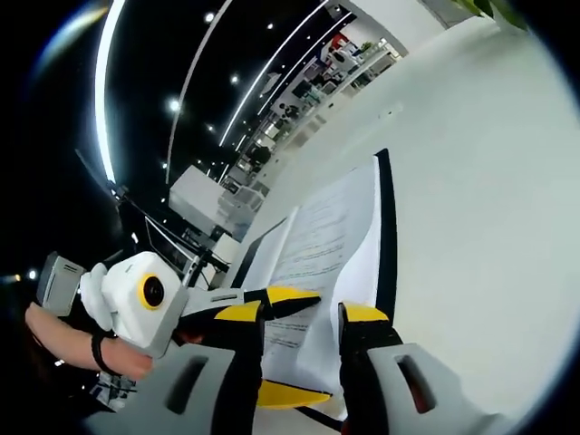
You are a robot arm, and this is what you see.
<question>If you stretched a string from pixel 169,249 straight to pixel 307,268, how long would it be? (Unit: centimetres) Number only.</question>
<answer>68.6</answer>
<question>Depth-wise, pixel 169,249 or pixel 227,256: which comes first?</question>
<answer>pixel 169,249</answer>
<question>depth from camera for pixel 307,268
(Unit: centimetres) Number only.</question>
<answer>22.1</answer>
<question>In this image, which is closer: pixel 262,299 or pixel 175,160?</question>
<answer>pixel 262,299</answer>
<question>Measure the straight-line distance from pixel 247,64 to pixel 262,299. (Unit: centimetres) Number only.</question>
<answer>504.7</answer>
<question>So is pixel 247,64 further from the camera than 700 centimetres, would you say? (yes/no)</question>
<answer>No</answer>
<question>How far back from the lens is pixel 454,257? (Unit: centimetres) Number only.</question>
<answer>9.2</answer>
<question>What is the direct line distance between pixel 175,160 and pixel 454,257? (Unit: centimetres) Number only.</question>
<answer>494.9</answer>
